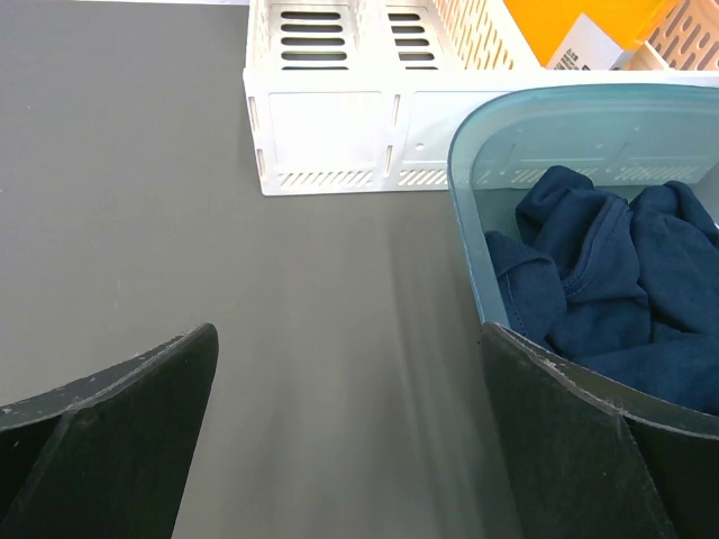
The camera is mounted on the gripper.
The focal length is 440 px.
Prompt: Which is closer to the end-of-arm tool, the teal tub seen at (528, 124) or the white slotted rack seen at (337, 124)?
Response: white slotted rack

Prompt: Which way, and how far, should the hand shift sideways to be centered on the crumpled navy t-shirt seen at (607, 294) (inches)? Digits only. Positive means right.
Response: +4.9

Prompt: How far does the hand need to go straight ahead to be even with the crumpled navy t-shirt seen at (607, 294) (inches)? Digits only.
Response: 1.9

